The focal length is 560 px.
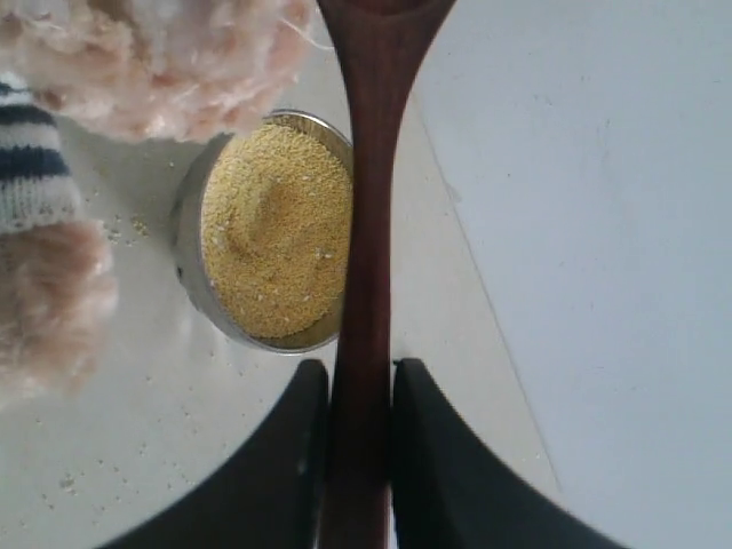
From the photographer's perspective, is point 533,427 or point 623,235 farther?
point 533,427

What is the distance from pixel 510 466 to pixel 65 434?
483 mm

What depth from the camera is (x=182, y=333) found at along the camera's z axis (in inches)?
13.12

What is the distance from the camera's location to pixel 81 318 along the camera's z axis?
0.148 meters

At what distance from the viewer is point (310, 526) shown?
76 mm

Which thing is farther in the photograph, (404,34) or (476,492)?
(404,34)

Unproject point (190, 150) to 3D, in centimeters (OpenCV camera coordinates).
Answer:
(-10.3, -6.0, 33.6)

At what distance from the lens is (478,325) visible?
583 mm

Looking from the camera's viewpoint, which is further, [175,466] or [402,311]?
[402,311]

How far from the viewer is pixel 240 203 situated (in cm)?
32.1

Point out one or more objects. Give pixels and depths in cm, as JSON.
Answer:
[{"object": "wooden spoon", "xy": [370, 172], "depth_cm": 10.7}, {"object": "millet", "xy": [275, 235], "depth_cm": 34.3}, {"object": "white tray", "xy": [594, 228], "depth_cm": 48.4}]

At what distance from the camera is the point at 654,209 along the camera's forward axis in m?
0.446

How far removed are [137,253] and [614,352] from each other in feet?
1.463

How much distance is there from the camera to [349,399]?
3.92 inches

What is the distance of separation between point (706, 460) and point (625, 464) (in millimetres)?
89

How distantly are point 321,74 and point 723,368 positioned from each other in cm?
41.9

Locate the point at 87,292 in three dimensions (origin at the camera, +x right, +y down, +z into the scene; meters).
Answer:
(-0.073, 0.011, 0.151)

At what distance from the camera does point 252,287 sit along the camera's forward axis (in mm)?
324
